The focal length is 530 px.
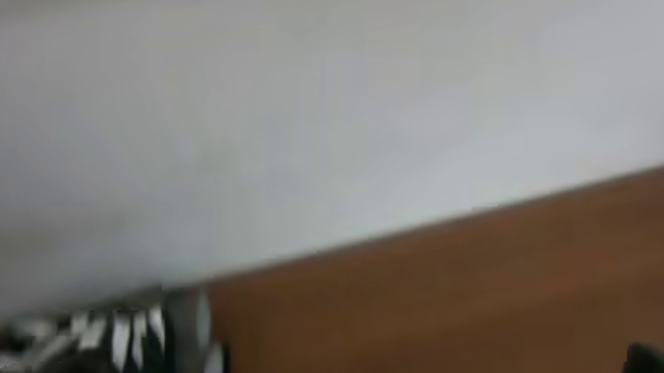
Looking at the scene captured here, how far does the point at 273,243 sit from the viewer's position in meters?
0.641

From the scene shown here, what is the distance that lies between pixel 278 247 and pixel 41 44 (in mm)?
330

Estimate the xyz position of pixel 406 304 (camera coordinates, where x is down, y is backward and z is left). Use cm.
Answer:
(13.4, -59.3, -8.5)

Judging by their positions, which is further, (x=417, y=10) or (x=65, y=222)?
(x=65, y=222)

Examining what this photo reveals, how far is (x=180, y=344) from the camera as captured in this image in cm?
52.2

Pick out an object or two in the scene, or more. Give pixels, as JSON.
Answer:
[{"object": "printed black garment", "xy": [94, 357]}]

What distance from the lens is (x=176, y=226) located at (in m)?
0.594

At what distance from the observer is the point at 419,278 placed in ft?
2.016

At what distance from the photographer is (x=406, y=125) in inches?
21.95

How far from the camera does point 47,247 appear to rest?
0.583m

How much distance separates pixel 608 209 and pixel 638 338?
18.4 centimetres

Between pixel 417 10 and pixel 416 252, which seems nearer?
pixel 417 10

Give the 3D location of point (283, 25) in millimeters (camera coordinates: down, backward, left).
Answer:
(-140, -459, 41)

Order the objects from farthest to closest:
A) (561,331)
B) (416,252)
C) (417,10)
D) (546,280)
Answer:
(416,252) > (546,280) > (561,331) > (417,10)

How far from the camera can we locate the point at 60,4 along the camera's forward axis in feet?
1.374

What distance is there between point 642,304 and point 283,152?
41.9 centimetres

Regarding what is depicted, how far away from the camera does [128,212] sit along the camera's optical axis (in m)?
0.567

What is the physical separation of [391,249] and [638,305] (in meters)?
0.285
